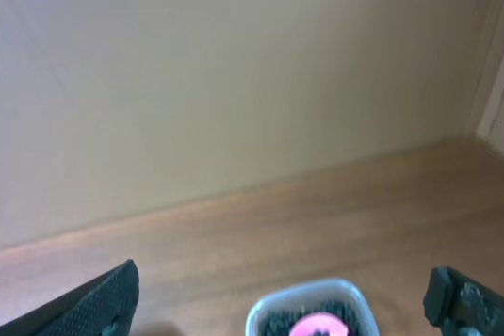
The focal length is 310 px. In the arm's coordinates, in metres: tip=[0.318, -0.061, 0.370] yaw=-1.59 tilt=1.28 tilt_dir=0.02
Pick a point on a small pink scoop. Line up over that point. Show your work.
Small pink scoop: at (318, 321)
Where the gripper would land: below the picture
Offset right in the picture ≈ -0.001 m
Offset up in the picture ≈ 0.123 m
Picture right, in the arm's axes = (cos(yaw), sin(yaw)) = (cos(-1.59), sin(-1.59)) = (-0.019, -1.000)
Picture up, in the arm's axes = (-sin(yaw), cos(yaw)) = (1.000, -0.019)
Move = offset right × picture right + offset up × picture up = -0.001 × (-0.019, -1.000) + 0.123 × (1.000, -0.019) = (0.123, -0.001) m
New position = tip + move = (0.318, -0.061) + (0.123, -0.001) = (0.441, -0.062) m
Length of the move = √(0.123² + (-0.001)²) = 0.123 m
Lined up before the move (within 0.02 m)? 0.123 ≥ 0.02, so no
